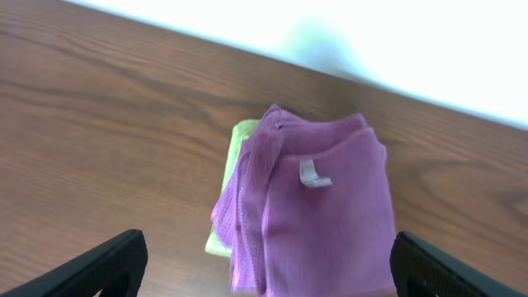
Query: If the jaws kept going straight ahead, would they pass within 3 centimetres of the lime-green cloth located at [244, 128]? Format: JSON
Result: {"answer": false}
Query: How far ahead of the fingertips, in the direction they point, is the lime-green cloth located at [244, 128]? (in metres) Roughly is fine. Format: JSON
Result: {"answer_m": 0.21}
